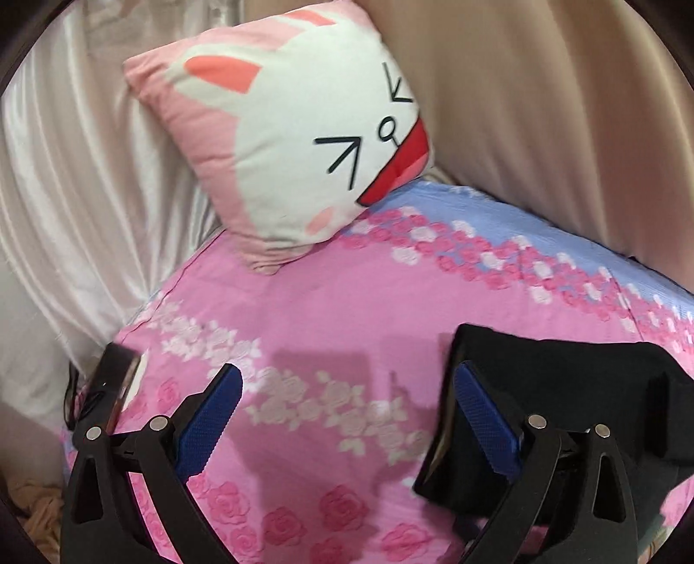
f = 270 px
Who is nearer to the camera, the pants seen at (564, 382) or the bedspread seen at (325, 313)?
pants
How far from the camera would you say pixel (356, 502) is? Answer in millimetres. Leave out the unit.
154
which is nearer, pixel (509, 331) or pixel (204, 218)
pixel (509, 331)
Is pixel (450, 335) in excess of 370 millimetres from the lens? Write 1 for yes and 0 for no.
0
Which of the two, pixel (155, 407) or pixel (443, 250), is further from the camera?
pixel (443, 250)
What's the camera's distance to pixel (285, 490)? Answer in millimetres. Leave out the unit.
159
